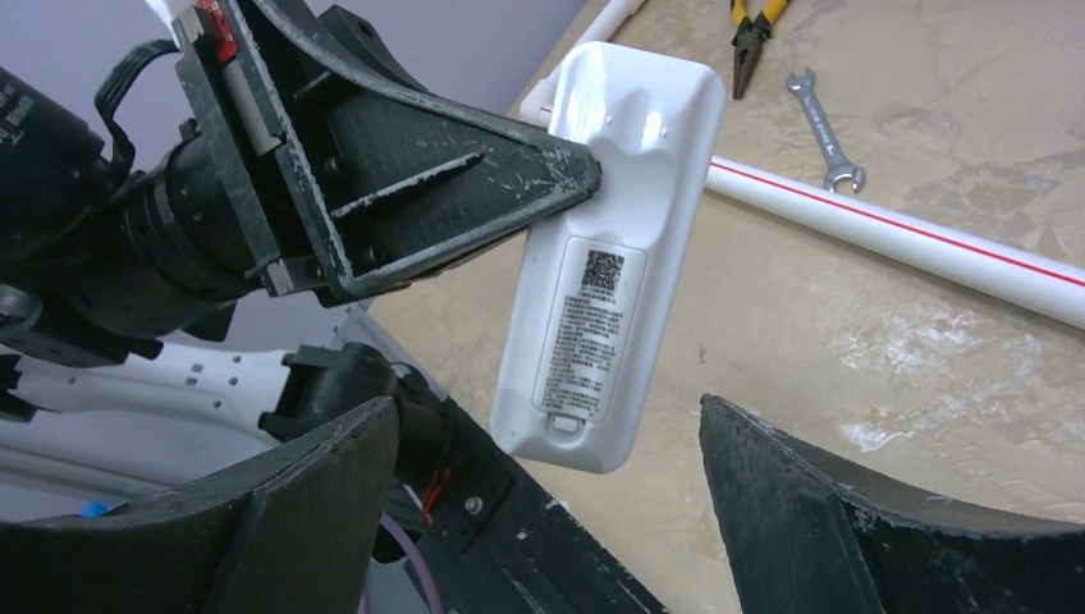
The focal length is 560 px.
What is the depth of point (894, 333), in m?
0.31
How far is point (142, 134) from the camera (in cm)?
52.6
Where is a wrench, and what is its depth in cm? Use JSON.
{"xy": [800, 83], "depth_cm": 43.0}
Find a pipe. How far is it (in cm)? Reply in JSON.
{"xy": [1022, 278], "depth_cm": 26.1}
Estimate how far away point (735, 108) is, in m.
0.47
